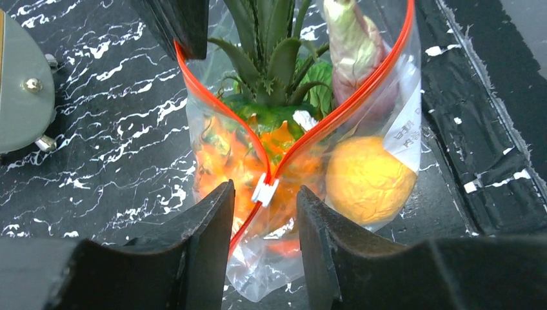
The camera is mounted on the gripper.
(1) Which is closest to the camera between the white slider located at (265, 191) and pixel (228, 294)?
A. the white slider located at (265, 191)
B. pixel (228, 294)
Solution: A
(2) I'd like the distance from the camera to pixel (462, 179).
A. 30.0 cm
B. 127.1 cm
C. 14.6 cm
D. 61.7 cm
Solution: A
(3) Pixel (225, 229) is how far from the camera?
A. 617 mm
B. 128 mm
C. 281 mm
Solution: B
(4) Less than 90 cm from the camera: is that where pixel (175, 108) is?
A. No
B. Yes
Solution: B
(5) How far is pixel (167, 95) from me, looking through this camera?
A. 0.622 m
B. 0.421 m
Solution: B
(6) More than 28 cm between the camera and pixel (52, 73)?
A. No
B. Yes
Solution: B
